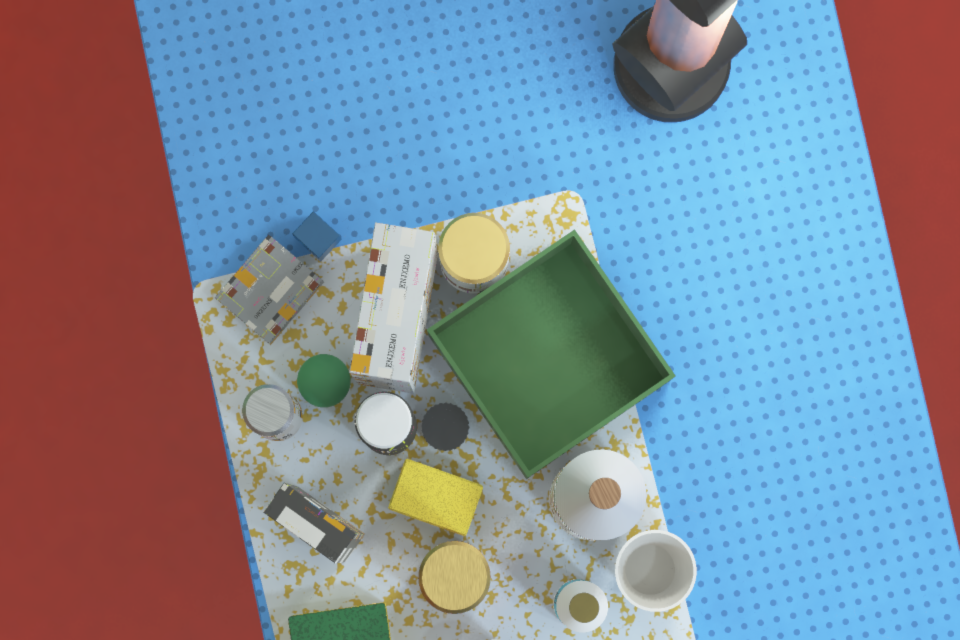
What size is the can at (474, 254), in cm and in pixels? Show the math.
Real size ≈ 8.5 cm
Edge pixels: (474, 213), (474, 292)
Apparent size = 292 - 213 = 79 px
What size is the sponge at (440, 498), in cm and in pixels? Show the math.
Real size ≈ 8.7 cm
Edge pixels: (396, 483), (474, 511)
Apparent size = sqrt((474 - 396)^2 + (511 - 483)^2) = 83 px
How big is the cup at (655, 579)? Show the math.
Real size ≈ 8.4 cm
Edge pixels: (655, 530), (655, 611)
Apparent size = 611 - 530 = 81 px
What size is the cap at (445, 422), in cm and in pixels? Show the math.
Real size ≈ 5.0 cm
Edge pixels: (445, 403), (445, 450)
Apparent size = 450 - 403 = 47 px
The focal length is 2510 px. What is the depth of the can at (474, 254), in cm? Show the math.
Depth = focal length * real size / apparent size = 2510 * 8.5 / 79 = 270.1 cm
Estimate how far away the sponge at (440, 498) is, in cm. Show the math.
Depth = focal length * real size / apparent size = 2510 * 8.7 / 83 = 263.1 cm
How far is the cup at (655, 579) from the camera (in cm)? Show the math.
Depth = focal length * real size / apparent size = 2510 * 8.4 / 81 = 260.3 cm
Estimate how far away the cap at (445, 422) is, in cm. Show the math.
Depth = focal length * real size / apparent size = 2510 * 5.0 / 47 = 267.0 cm
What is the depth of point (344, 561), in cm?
263.1
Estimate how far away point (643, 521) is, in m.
2.669
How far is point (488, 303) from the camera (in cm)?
268.6
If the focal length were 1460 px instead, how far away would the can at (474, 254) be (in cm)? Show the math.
Depth = focal length * real size / apparent size = 1460 * 8.5 / 79 = 157.1 cm
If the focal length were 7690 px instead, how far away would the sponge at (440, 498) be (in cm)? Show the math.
Depth = focal length * real size / apparent size = 7690 * 8.7 / 83 = 806.1 cm
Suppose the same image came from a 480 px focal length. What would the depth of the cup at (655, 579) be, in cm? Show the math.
Depth = focal length * real size / apparent size = 480 * 8.4 / 81 = 49.8 cm
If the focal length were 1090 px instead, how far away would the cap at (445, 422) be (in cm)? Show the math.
Depth = focal length * real size / apparent size = 1090 * 5.0 / 47 = 116.0 cm
